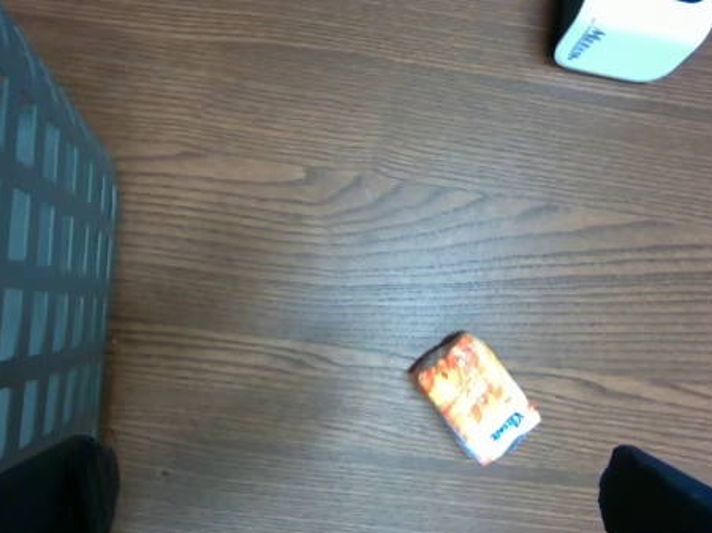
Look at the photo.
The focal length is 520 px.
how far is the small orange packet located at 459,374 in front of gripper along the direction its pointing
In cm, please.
Around 20.7 centimetres.

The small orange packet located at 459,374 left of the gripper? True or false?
False.

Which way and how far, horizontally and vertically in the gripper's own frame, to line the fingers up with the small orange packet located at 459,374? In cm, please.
6.9 centimetres to the right, then 12.8 centimetres down.

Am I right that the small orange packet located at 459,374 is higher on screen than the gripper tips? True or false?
True.

